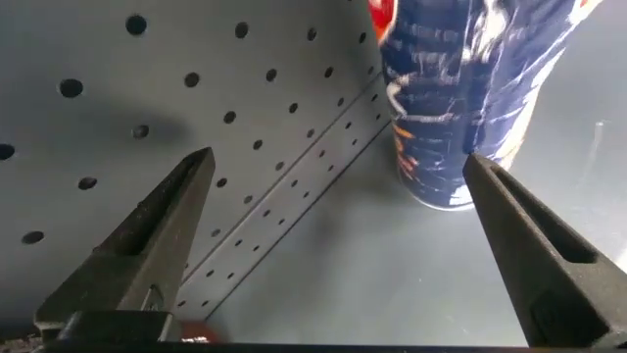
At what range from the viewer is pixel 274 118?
149mm

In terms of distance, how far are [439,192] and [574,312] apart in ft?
0.36

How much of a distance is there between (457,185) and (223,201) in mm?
119

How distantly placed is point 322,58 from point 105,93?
0.09 metres

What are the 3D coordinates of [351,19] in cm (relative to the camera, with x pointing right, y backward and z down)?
(1.7, -14.3, -7.2)

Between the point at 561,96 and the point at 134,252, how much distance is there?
251 millimetres

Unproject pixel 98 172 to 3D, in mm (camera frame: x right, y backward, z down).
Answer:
(-72, -108, -3)

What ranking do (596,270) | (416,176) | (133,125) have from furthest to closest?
(416,176), (133,125), (596,270)

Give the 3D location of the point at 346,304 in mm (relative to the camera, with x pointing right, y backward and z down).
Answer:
(20, -202, 77)

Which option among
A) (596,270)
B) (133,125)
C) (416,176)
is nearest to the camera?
(596,270)

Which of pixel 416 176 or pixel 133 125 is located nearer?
pixel 133 125

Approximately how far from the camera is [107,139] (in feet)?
0.34

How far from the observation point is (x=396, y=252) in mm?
204

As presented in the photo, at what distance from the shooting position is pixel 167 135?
117 millimetres

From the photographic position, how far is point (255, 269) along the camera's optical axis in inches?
8.97

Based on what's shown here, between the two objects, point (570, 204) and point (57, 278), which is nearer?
point (57, 278)

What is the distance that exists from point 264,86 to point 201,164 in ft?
0.14

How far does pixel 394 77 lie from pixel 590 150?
15.6 centimetres

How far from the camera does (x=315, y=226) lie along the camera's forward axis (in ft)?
0.74

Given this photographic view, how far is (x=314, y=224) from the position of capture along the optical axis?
0.23 m

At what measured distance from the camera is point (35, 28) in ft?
0.25

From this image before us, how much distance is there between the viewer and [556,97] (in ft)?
0.68
